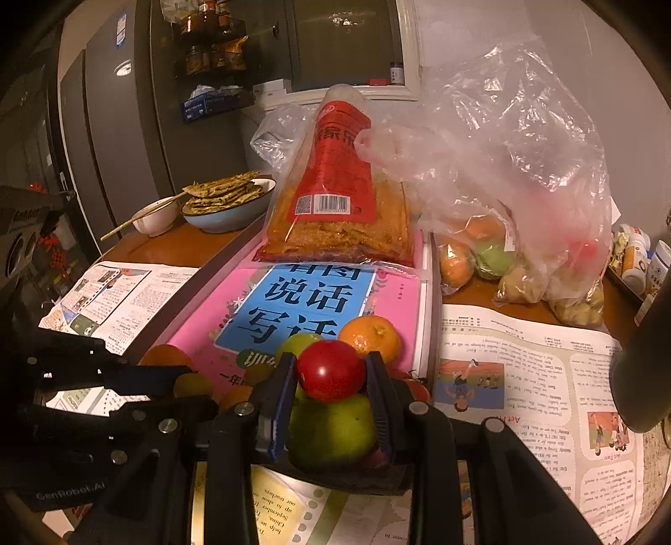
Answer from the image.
For a robot that picked up the newspaper seen at (541, 377), which way would it carry it to reach the plastic bag seen at (334, 211), left or right in the frame?
Answer:
left
Which horizontal direction in the frame leads the newspaper seen at (541, 377) to the red tomato seen at (331, 371)?
Answer:
left
Judging by depth from the camera, is the plastic bag seen at (334, 211) farther or closer than the red tomato seen at (331, 371)?
Answer:
farther
Is the red tomato seen at (331, 371) too wide to go between the gripper's fingers at their full opening of 4 cm? True or false?
Answer:
false
In camera depth, does carrying the plastic bag seen at (334, 211) to the newspaper seen at (541, 377) take it farther from the lens or closer to the lens?
Answer:
closer
